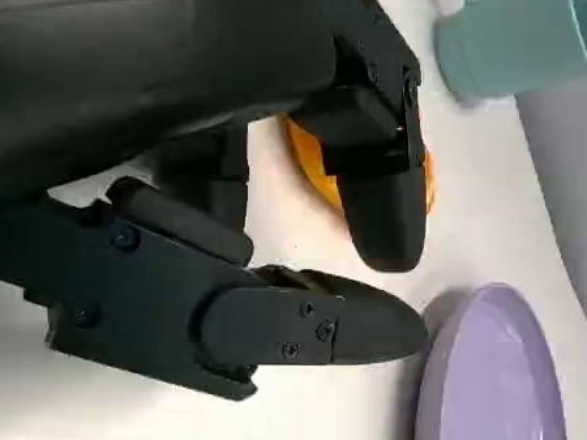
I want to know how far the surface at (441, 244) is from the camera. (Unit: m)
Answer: 0.320 meters
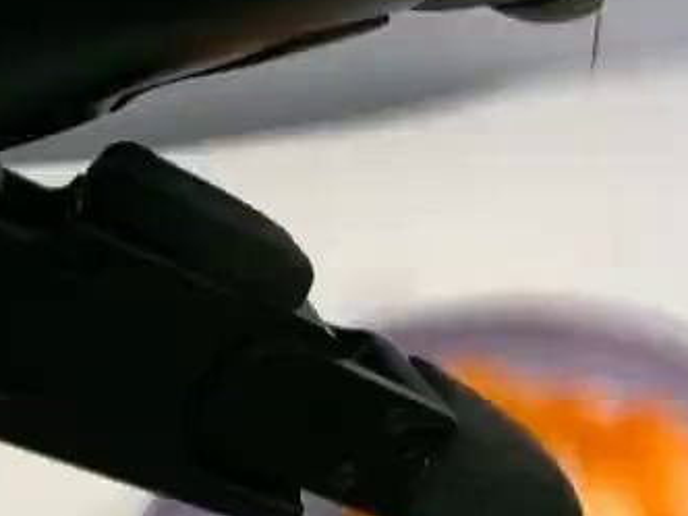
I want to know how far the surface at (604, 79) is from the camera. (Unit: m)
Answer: 0.469 meters
